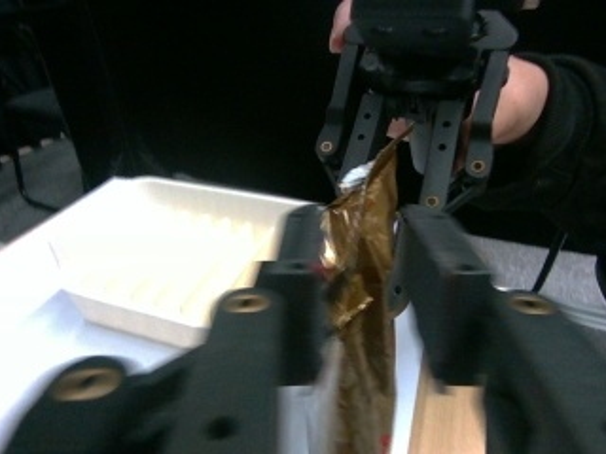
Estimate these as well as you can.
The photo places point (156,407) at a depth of 2.4 inches.
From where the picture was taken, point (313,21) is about 41.6 inches away.
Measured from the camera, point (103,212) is 16.8 inches away.
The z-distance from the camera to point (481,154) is 6.2 inches.
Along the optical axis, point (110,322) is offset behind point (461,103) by 8.7 inches.
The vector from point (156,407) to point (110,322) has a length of 14.4 inches.
